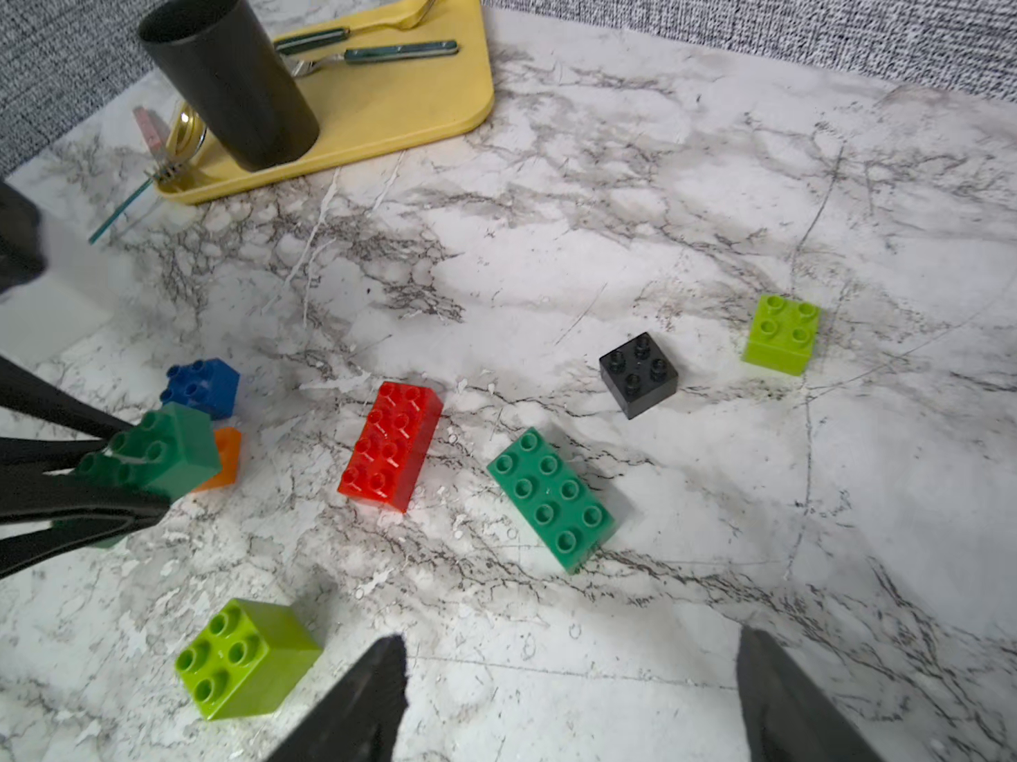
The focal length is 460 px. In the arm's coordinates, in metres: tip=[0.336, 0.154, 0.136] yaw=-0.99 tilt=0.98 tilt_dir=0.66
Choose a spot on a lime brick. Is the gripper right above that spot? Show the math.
Lime brick: pixel (254, 652)
Going straight down, the gripper lands at: (604, 676)
Error right in the image ≈ -0.144 m
Error up in the image ≈ 0.006 m
Image right, in the arm's axes = (cos(yaw), sin(yaw)) = (cos(-0.99), sin(-0.99)) = (0.549, -0.836)
Image up, in the arm's axes = (-sin(yaw), cos(yaw)) = (0.836, 0.549)
Move = error right × image right + error up × image up = -0.144 × (0.549, -0.836) + 0.006 × (0.836, 0.549) = (-0.074, 0.124) m
Goal = tip + move = (0.336, 0.154) + (-0.074, 0.124) = (0.262, 0.278) m
Distance to move = √((-0.074)² + 0.124²) = 0.144 m
Lined up (within 0.02 m)? 0.144 ≥ 0.02, so no
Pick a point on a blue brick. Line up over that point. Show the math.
Blue brick: pixel (203, 384)
Going straight down, the gripper lands at: (604, 676)
Error right in the image ≈ -0.247 m
Error up in the image ≈ 0.147 m
Image right, in the arm's axes = (cos(yaw), sin(yaw)) = (cos(-0.99), sin(-0.99)) = (0.549, -0.836)
Image up, in the arm's axes = (-sin(yaw), cos(yaw)) = (0.836, 0.549)
Move = error right × image right + error up × image up = -0.247 × (0.549, -0.836) + 0.147 × (0.836, 0.549) = (-0.013, 0.287) m
Goal = tip + move = (0.336, 0.154) + (-0.013, 0.287) = (0.323, 0.441) m
Distance to move = √((-0.013)² + 0.287²) = 0.287 m
Lined up before the move (within 0.02 m)? 0.287 ≥ 0.02, so no
